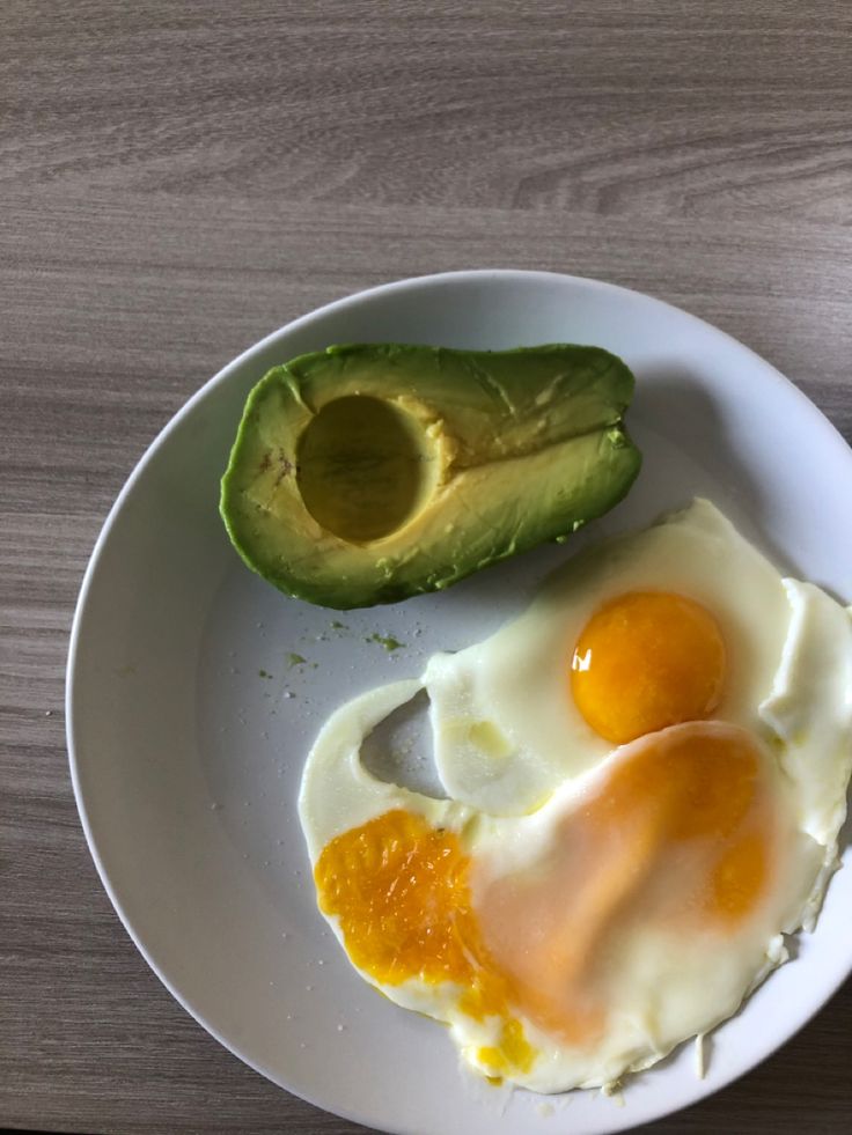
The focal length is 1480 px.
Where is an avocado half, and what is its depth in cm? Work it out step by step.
Location: (421, 465)
Edges: (220, 507), (619, 420)
Size in the image = √((619 − 220)² + (507 − 420)²) = 408 px
Real size ≈ 11.0 cm
Depth = focal length × real size / size in the image = 1480 × 11.0 / 408 = 39.9 cm
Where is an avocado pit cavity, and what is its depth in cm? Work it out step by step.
Location: (365, 467)
Edges: (362, 395), (365, 543)
Size in the image = √((365 − 362)² + (543 − 395)²) = 148 px
Real size ≈ 4.2 cm
Depth = focal length × real size / size in the image = 1480 × 4.2 / 148 = 42.0 cm
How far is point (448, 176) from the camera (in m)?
0.444
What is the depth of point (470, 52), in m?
0.444
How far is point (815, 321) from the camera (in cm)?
43.9
